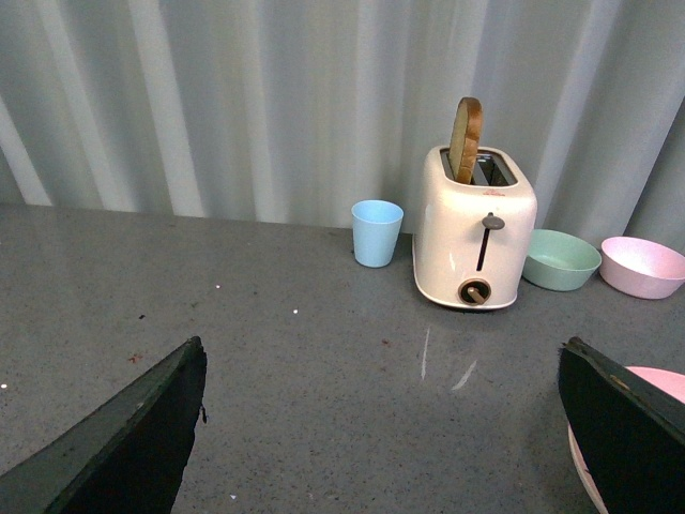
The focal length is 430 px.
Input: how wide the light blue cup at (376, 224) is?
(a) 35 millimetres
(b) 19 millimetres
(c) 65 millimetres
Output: c
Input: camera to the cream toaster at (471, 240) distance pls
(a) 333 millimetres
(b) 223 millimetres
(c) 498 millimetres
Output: c
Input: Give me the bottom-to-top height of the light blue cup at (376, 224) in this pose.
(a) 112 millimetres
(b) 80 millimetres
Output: b
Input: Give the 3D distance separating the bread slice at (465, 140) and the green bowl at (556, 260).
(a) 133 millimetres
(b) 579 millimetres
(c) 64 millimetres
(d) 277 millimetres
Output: d
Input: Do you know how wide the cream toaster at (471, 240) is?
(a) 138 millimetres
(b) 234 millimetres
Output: a
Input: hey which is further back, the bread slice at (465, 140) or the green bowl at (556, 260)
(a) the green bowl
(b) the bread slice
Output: a
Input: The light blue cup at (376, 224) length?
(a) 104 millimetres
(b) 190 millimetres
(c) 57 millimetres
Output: a
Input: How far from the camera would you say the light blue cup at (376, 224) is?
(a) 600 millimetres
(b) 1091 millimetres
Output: a
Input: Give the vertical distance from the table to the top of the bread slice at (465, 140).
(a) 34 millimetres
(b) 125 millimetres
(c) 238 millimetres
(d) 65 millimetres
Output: c
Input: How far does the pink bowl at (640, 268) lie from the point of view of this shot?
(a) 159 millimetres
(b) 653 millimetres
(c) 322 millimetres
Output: b
